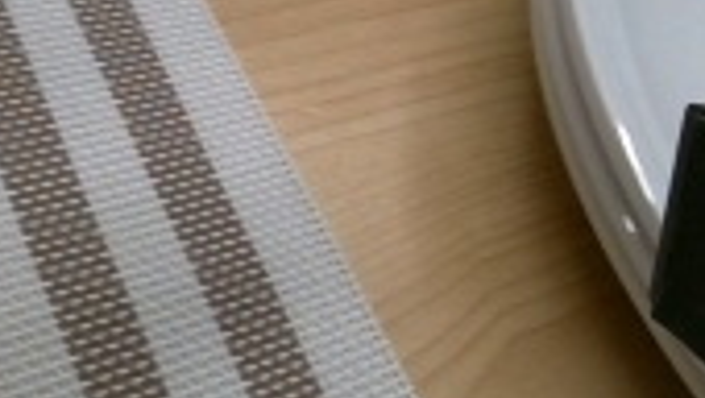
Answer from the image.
### If I'm looking through this camera, how far away is point column 263, row 221 in metres? Format: JSON
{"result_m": 0.15}

### How far does the camera sit from point column 582, row 267 in metres? Format: JSON
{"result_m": 0.18}

### Need depth of point column 55, row 39 from the camera. I need it in metres. Format: JSON
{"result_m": 0.14}

### How far into the scene is point column 201, row 358, counting from the camera in metres? Format: JSON
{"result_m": 0.13}

### How far does the camera sit from point column 64, row 138 in metres? Format: JSON
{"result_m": 0.14}

### Is point column 39, row 271 nearer than 0.2 m to the camera or not? Format: JSON
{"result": true}

